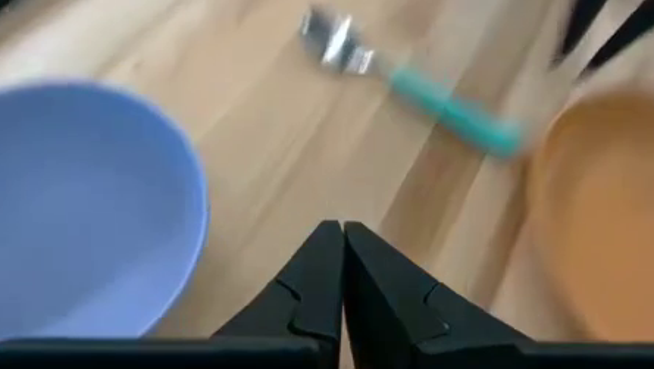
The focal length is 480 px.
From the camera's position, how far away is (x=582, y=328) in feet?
1.00

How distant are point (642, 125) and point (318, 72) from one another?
0.906 feet

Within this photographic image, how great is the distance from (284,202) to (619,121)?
29.1 cm

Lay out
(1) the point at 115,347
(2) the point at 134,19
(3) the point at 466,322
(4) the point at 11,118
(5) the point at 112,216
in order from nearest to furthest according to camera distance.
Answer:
(1) the point at 115,347 < (3) the point at 466,322 < (4) the point at 11,118 < (5) the point at 112,216 < (2) the point at 134,19

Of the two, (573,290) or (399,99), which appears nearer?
(573,290)

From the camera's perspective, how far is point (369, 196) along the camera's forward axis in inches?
13.20

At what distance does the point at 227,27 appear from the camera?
0.38m

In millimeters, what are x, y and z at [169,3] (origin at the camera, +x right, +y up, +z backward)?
(-129, 148, -377)

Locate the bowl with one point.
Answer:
[25,240]

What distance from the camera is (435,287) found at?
0.07 meters

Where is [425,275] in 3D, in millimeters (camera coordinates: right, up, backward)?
(16, -15, -79)

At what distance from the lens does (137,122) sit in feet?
0.82

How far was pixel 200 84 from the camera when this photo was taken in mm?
350

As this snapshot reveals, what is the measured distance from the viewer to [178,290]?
0.21 m

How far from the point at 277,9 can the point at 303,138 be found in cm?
12.9

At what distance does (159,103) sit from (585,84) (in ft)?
1.19

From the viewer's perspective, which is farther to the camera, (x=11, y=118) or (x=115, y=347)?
(x=11, y=118)

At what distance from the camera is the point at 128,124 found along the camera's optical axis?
252mm
